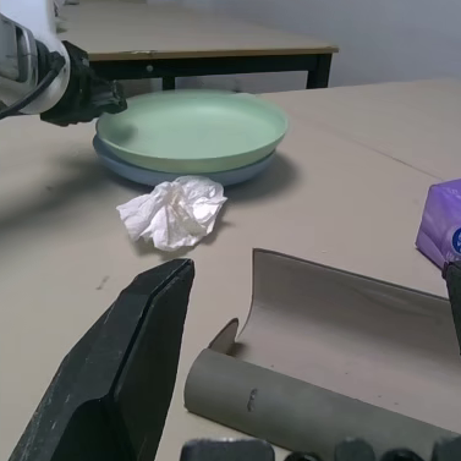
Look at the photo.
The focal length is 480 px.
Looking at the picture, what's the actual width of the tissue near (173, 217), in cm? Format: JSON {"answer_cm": 5.4}
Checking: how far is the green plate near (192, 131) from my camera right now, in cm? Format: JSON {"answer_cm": 56.7}
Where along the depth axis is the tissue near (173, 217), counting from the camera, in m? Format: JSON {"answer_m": 0.370}
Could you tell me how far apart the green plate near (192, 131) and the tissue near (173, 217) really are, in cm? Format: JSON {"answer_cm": 22.5}
